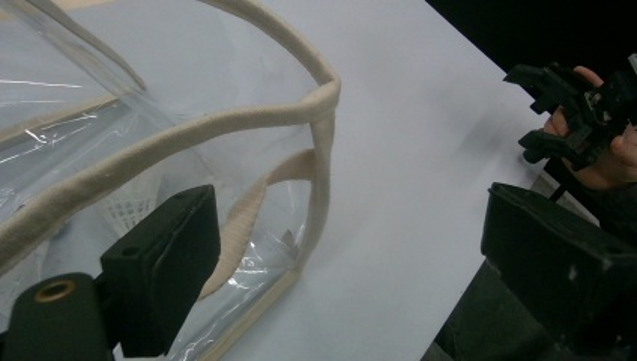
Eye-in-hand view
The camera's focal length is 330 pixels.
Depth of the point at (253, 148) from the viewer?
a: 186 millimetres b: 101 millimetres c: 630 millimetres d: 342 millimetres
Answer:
d
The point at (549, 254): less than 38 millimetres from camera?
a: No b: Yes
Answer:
a
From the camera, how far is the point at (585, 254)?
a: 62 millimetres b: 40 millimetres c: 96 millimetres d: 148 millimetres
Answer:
a
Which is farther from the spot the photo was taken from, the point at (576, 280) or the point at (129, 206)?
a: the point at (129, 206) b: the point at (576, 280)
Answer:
a
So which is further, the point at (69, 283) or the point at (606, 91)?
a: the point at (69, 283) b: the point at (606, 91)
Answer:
b
